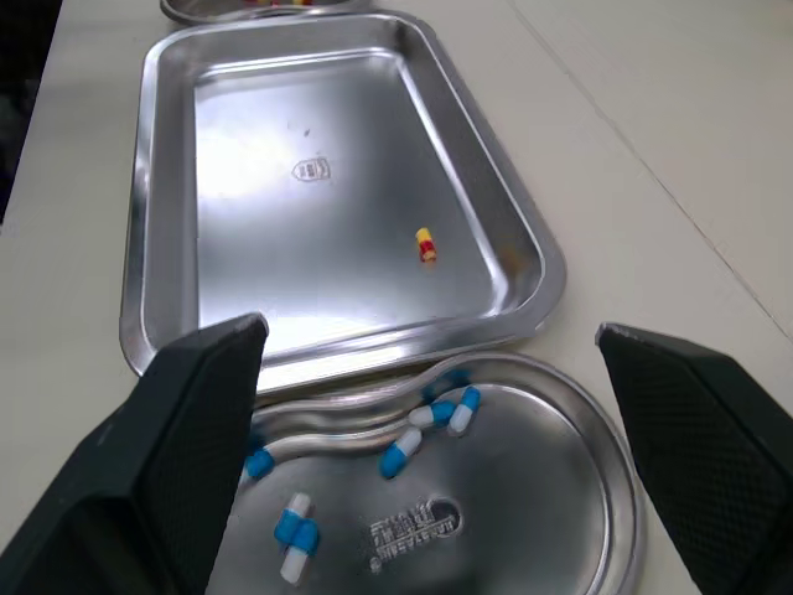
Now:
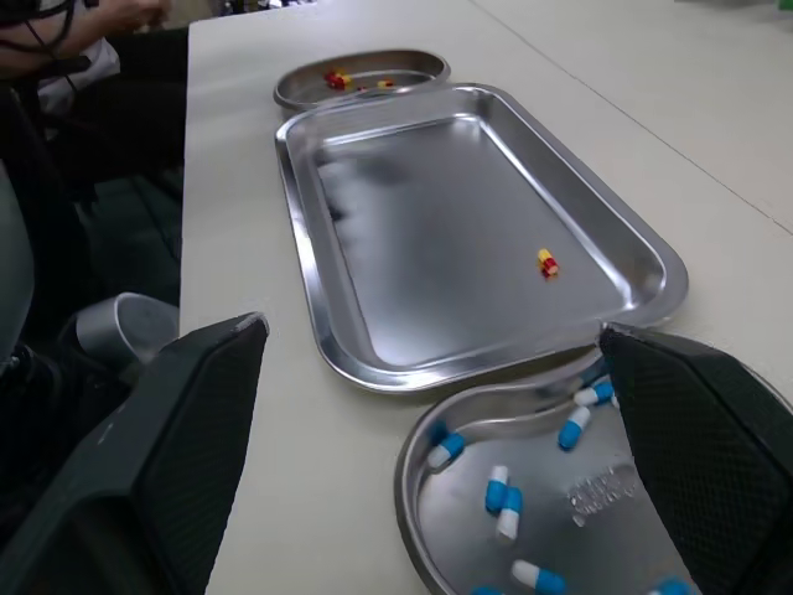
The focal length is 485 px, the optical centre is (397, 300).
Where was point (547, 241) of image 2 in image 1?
[432, 218]
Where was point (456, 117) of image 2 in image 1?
[372, 51]
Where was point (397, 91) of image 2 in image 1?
[308, 11]
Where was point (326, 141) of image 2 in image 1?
[211, 68]
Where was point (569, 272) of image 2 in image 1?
[447, 259]
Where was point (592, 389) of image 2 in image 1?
[430, 408]
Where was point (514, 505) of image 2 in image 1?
[305, 542]
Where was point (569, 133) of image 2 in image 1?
[495, 85]
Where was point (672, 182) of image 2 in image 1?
[592, 158]
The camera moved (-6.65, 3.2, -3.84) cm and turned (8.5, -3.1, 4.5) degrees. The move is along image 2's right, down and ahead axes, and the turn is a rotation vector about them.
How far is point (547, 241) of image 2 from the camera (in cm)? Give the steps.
Same point in image 1: (432, 218)
Lens distortion: small
Corrected for the turn = (432, 218) rotated by (-8.5, 3.1, -4.5) degrees = (454, 287)
Disparity in x = 454 − 547 = -93 px
Pixels from centre = 454 − 397 = 57 px
Depth = (focal length × move right − pixels from centre × move ahead) / disparity = (485 × (-6.65) − 57 × (-3.84)) / (-93) = (-3225.25 − (-218.88)) / (-93) = -3006.37 / (-93) = 32.3 cm
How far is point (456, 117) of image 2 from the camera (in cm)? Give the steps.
Same point in image 1: (372, 51)
Lens distortion: small
Corrected for the turn = (372, 51) rotated by (-8.5, 3.1, -4.5) degrees = (383, 138)
Disparity in x = 383 − 456 = -73 px
Pixels from centre = 383 − 397 = -14 px
Depth = (focal length × move right − pixels from centre × move ahead) / disparity = (485 × (-6.65) − (-14) × (-3.84)) / (-73) = (-3225.25 − 53.76) / (-73) = -3279.01 / (-73) = 44.9 cm
